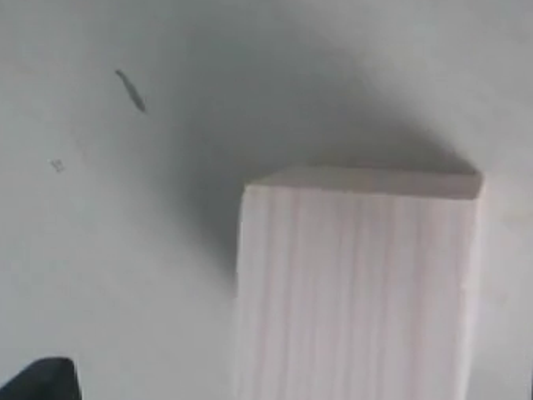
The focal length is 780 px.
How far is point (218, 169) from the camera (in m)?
0.22
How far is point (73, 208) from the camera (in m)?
0.23
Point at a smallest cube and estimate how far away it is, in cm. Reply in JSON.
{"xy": [354, 257], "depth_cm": 15.8}
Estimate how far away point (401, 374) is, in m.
0.16
